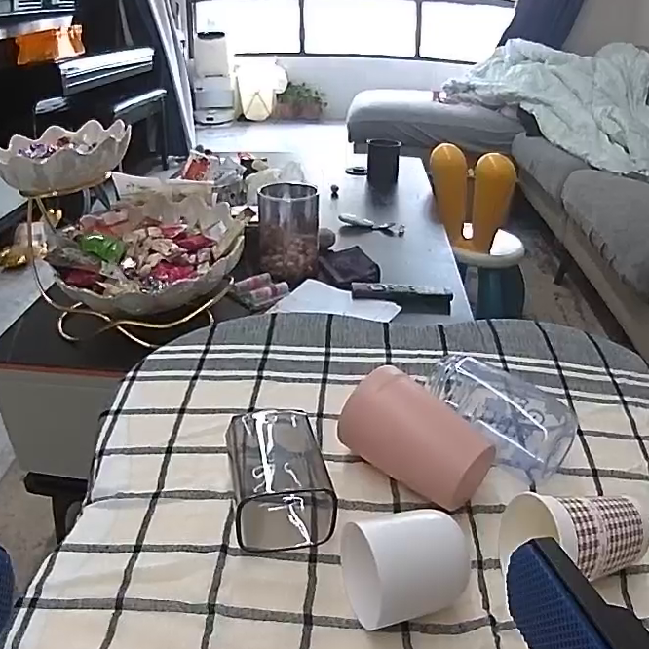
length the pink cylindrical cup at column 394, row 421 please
I'd guess 4.6 inches.
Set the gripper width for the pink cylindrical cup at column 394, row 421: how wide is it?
2.6 inches
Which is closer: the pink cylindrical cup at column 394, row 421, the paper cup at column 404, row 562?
Closer: the paper cup
